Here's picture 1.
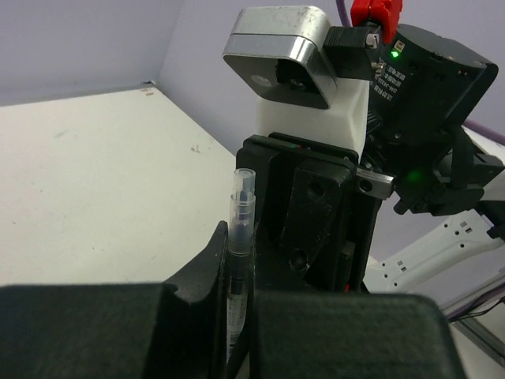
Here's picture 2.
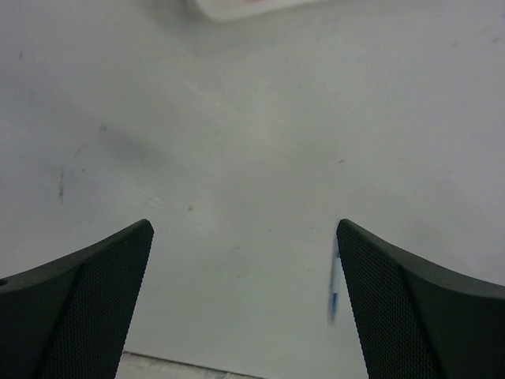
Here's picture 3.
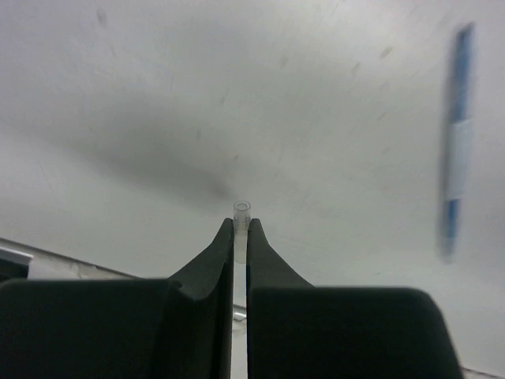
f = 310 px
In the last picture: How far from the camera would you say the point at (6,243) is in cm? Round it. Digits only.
19
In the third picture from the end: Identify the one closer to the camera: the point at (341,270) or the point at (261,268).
point at (261,268)
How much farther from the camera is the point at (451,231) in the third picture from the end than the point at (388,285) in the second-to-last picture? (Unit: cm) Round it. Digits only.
34
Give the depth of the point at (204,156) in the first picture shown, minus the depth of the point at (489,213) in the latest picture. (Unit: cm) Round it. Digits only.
60
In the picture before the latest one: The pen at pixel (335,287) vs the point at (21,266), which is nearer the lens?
point at (21,266)
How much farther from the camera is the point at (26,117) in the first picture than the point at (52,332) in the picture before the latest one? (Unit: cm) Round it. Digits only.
52
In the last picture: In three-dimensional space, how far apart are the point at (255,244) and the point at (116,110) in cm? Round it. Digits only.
10
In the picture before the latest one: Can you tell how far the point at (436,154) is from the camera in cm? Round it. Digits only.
40
